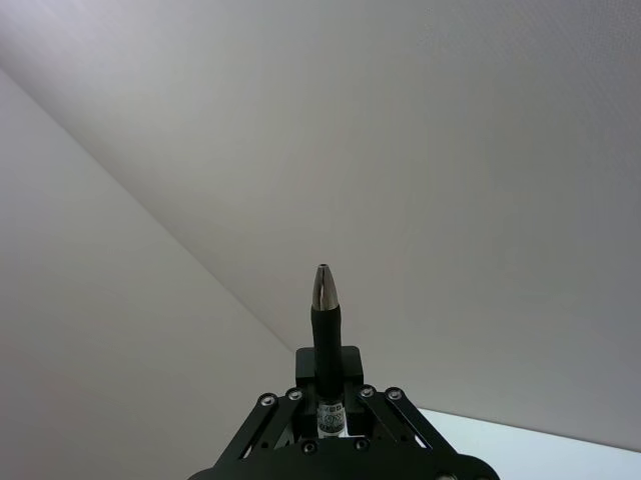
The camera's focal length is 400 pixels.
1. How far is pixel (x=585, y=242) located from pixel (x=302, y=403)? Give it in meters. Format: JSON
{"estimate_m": 0.227}
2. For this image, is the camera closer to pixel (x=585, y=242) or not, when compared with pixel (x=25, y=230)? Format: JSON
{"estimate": true}
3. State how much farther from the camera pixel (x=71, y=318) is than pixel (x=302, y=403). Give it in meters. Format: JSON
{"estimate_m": 0.541}
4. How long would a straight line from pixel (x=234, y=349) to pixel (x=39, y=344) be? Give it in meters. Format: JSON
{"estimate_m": 0.347}
